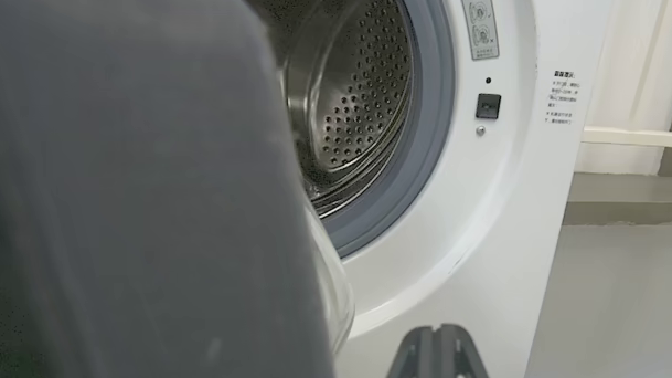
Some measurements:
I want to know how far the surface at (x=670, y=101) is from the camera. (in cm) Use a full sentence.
The distance from the camera to the surface at (x=670, y=101) is 130.6 cm.
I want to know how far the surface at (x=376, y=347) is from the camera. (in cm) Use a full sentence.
The distance from the camera to the surface at (x=376, y=347) is 52.2 cm.
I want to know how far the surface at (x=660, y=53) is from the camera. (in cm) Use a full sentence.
The distance from the camera to the surface at (x=660, y=53) is 126.1 cm.
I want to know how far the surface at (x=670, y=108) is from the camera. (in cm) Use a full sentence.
The distance from the camera to the surface at (x=670, y=108) is 132.2 cm.
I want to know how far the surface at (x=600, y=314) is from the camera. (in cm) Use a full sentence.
The distance from the camera to the surface at (x=600, y=314) is 92.6 cm.
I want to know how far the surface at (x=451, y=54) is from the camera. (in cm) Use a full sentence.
The distance from the camera to the surface at (x=451, y=54) is 44.7 cm.
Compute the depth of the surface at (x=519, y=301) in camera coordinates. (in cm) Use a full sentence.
The estimated depth of the surface at (x=519, y=301) from the camera is 53.0 cm.
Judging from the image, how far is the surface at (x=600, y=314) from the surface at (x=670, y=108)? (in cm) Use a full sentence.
distance from the surface at (x=600, y=314) to the surface at (x=670, y=108) is roughly 70.9 cm
